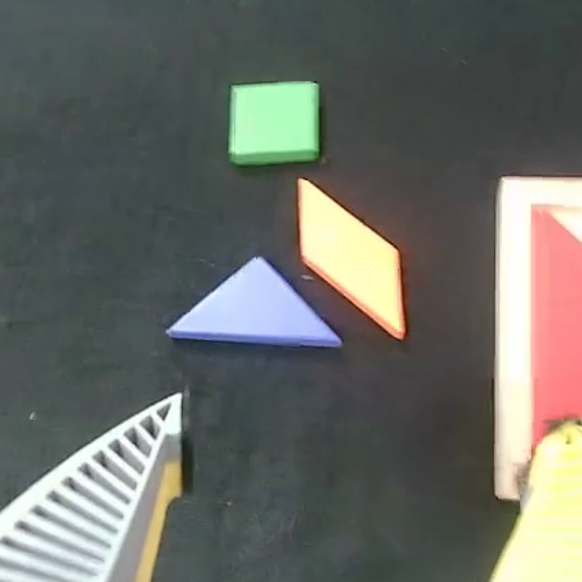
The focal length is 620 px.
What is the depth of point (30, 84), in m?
0.299
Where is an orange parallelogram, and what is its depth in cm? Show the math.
Location: (351, 256)
Edges: (331, 283), (374, 231)
Size in pixels = √((374 − 331)² + (283 − 231)²) = 67 px
Physical size ≈ 2.5 cm
Distance from the camera = focal length × physical size / size in pixels = 620 × 2.5 / 67 = 23.1 cm
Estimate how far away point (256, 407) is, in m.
0.233
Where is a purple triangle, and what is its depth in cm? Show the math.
Location: (253, 308)
Edges: (253, 343), (258, 258)
Size in pixels = √((258 − 253)² + (343 − 258)²) = 85 px
Physical size ≈ 3.3 cm
Distance from the camera = focal length × physical size / size in pixels = 620 × 3.3 / 85 = 24.1 cm
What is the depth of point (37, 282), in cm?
26.7
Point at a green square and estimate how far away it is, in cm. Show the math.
Location: (275, 116)
Edges: (230, 123), (318, 123)
Size in pixels = 318 − 230 = 88 px
Physical size ≈ 3.6 cm
Distance from the camera = focal length × physical size / size in pixels = 620 × 3.6 / 88 = 25.4 cm
